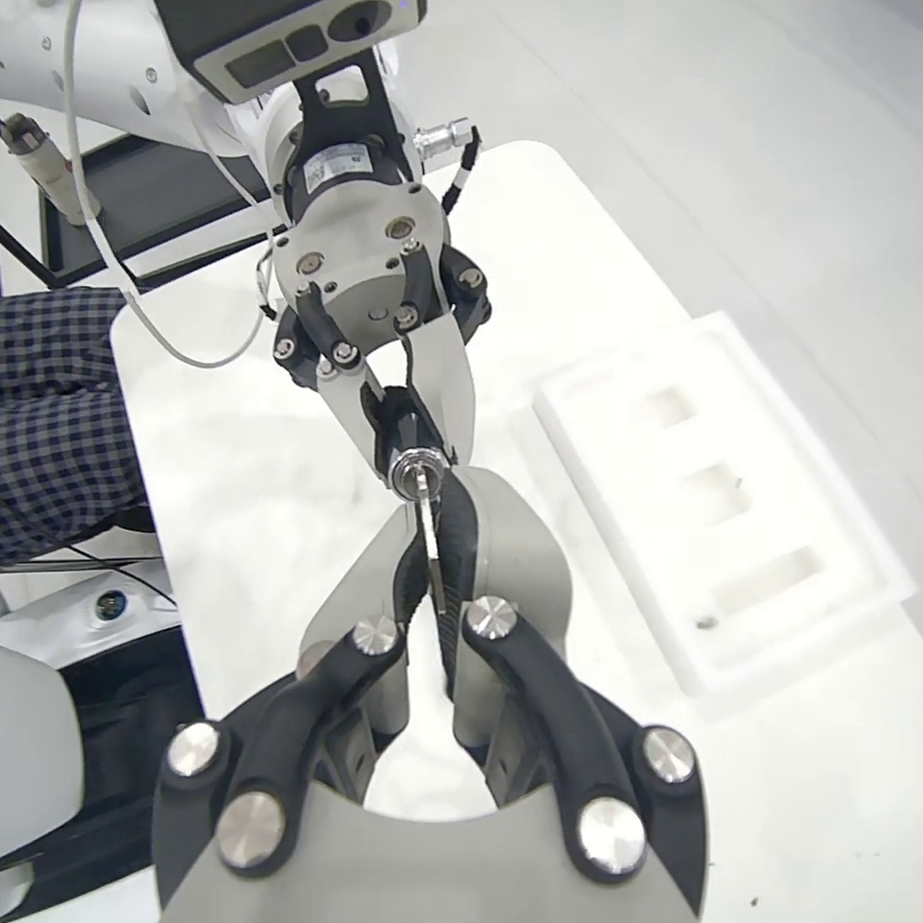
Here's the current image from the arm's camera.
Q1. Estimate the true distance between the foam tray located at (645, 536) and the table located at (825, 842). Report lengths in millimeters. Roughly is fine.
A1. 287

Q2. What is the maximum extent of the foam tray in millimeters? Roughly is fine.
A2. 311

Q3. Camera-to-table range in millimeters? Roughly is fine.
A3. 357

Q4. Give the depth of the foam tray relative to the camera. Report lengths in millimeters. Roughly is fine.
A4. 413

